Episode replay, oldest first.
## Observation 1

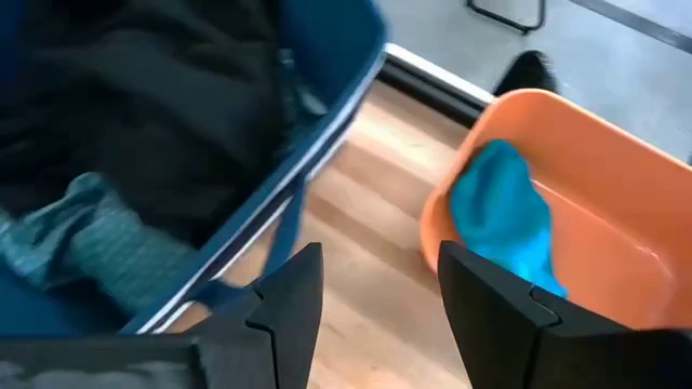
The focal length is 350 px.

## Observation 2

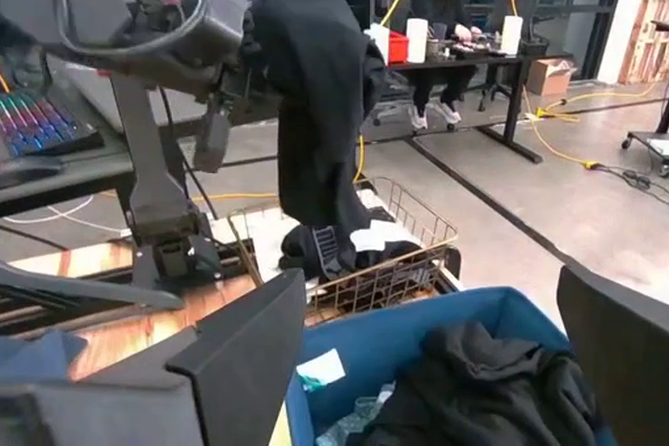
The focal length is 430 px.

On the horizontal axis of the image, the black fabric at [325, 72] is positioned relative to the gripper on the left.
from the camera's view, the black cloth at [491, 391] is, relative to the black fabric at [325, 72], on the right.
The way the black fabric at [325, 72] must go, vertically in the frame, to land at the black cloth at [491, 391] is down.
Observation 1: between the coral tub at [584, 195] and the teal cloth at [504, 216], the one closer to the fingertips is the teal cloth.
